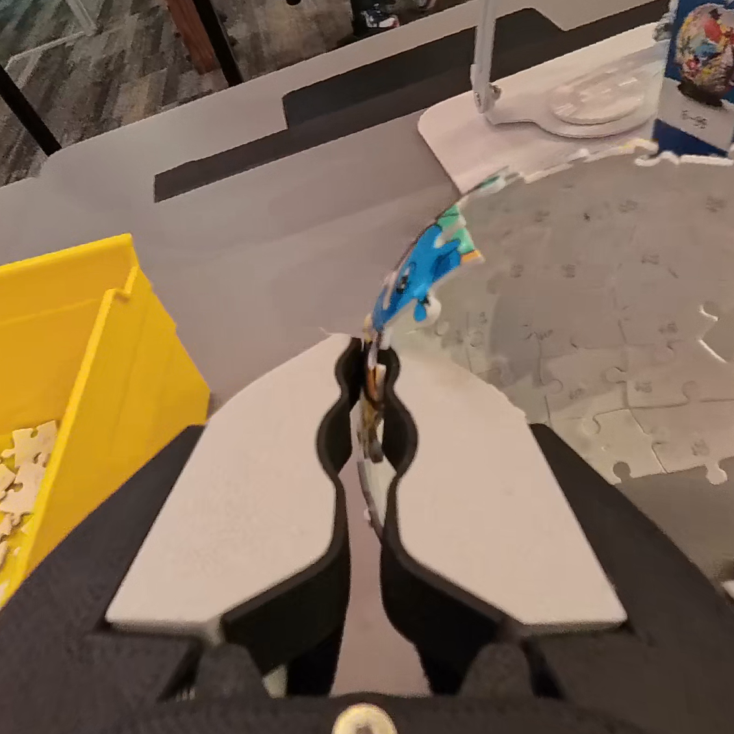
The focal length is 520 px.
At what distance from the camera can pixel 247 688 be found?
5.5cm

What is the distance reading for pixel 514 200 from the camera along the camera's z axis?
15.2 centimetres

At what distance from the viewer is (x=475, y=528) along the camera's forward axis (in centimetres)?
7.4

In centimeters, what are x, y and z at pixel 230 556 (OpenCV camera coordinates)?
(-1.8, 2.6, 7.0)

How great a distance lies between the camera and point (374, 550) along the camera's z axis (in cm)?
22.3

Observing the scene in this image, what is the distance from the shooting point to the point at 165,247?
0.41 meters

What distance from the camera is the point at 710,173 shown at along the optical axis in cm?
13.7

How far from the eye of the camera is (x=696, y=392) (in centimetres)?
17.7

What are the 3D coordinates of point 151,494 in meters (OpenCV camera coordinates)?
(-0.033, 0.020, 0.080)

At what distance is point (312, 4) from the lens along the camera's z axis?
8.855ft

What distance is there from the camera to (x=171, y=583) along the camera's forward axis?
2.62 inches
